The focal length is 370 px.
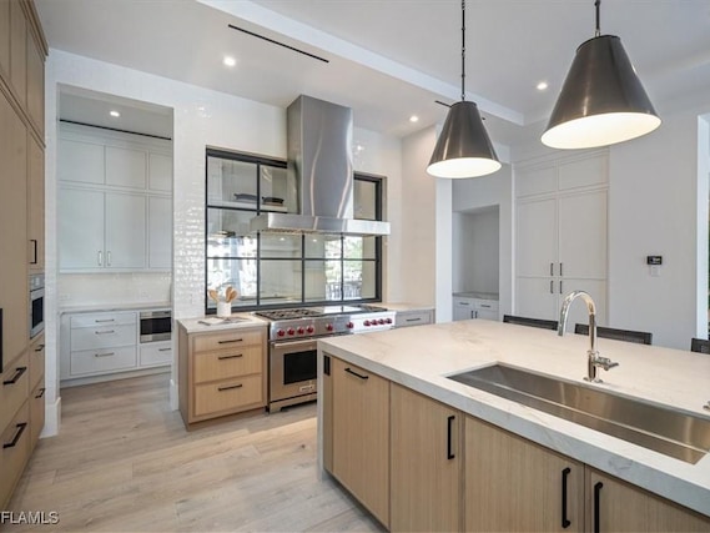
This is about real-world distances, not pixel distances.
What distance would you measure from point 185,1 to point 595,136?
7.93 ft

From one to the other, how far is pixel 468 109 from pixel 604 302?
10.2ft

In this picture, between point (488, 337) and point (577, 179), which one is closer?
point (488, 337)

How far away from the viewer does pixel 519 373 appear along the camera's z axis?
157cm

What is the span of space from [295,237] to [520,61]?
2.72 meters

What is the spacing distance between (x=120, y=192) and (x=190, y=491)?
12.0 feet

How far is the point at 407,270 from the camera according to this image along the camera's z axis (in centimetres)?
446

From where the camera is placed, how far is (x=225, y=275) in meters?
3.75

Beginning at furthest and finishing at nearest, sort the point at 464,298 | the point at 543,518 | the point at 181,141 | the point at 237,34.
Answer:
the point at 464,298, the point at 181,141, the point at 237,34, the point at 543,518

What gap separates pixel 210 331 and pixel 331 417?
1372 millimetres

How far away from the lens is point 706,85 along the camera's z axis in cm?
304

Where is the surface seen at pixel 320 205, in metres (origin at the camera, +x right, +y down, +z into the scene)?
(-0.33, -0.59, 3.61)

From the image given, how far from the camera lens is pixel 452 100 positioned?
3507 millimetres

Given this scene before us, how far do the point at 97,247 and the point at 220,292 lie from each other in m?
1.85

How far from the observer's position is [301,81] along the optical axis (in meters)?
3.22

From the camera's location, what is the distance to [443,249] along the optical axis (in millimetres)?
4106

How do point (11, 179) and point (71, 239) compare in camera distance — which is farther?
point (71, 239)

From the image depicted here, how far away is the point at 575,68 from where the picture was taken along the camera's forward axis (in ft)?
4.29

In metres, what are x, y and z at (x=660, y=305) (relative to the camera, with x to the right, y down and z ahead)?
(2.89, 0.37, 3.37)

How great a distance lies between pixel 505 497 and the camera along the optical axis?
3.73 ft

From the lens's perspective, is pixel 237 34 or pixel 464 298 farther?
pixel 464 298

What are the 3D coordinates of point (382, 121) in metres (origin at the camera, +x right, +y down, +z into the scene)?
(0.31, -1.59, 4.06)

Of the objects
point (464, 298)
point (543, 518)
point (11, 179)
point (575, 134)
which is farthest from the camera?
point (464, 298)
